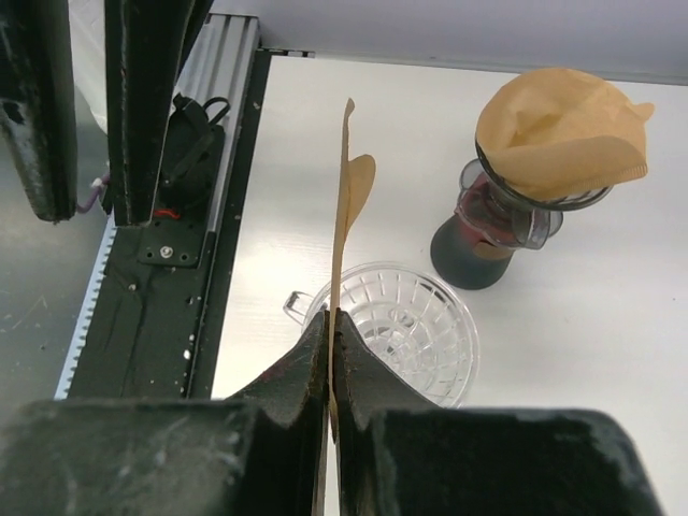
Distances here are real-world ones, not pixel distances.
Determine the distance from pixel column 303, row 239 to pixel column 608, row 360. Answer: 36.8 cm
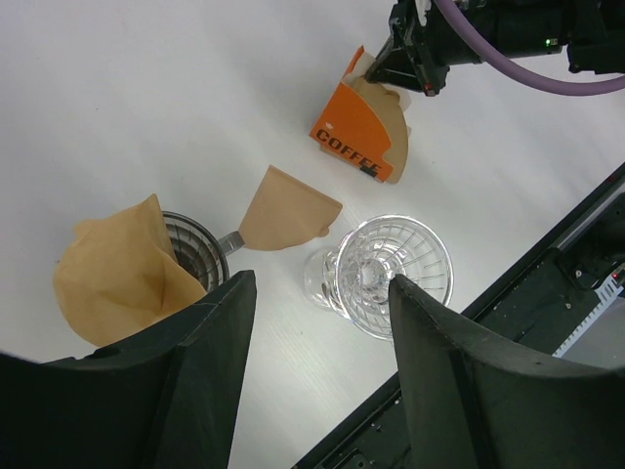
Determine the distance from pixel column 420, row 152 to pixel column 195, row 377. Answer: 54.4 cm
